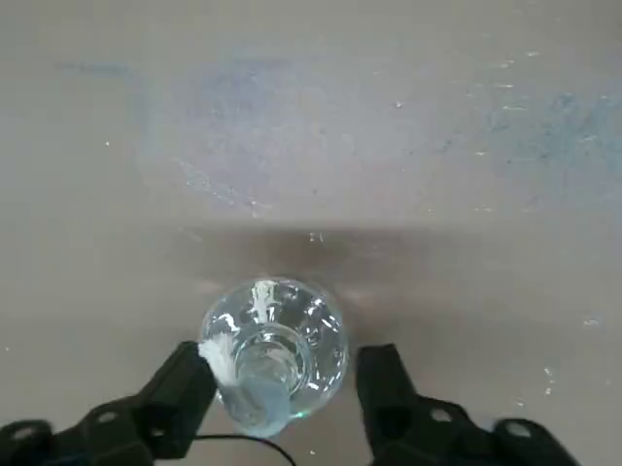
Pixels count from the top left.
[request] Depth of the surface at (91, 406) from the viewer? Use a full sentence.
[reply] The surface at (91, 406) lies at roughly 243 millimetres from the camera.
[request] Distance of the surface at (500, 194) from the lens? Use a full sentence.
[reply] In this image, the depth of the surface at (500, 194) is roughly 226 millimetres.
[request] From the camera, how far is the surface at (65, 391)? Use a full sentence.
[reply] The surface at (65, 391) appears at a camera distance of 242 millimetres.
